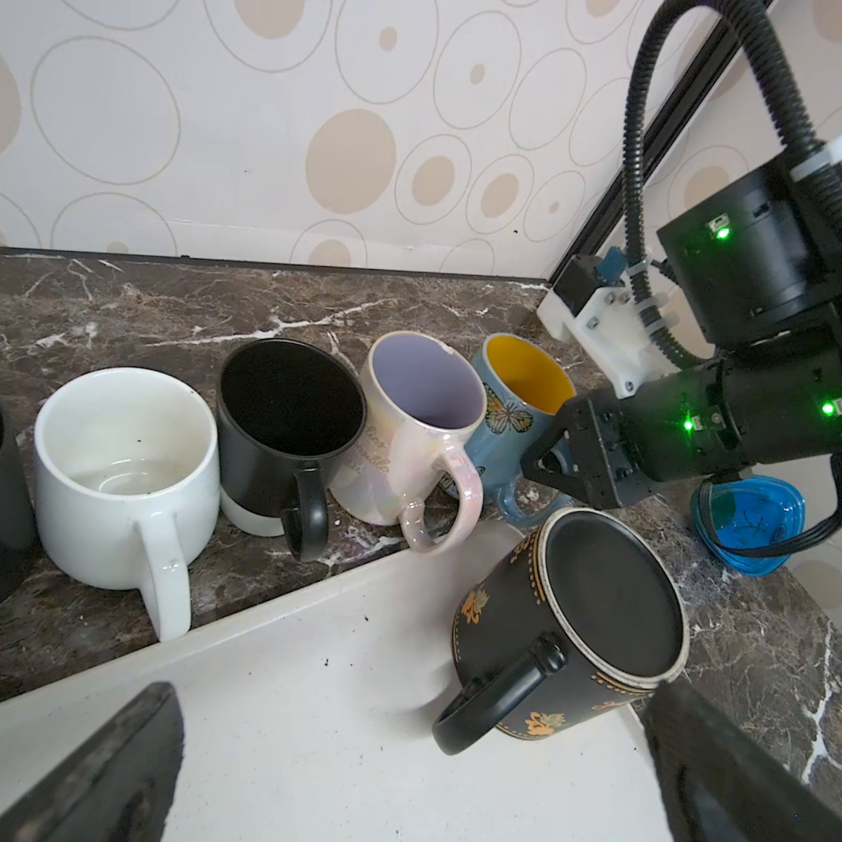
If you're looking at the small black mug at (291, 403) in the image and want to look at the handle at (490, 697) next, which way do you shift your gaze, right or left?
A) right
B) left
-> A
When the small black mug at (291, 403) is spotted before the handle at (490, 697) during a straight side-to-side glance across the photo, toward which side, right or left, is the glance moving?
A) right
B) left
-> A
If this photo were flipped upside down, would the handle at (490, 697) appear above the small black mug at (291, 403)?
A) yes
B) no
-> A
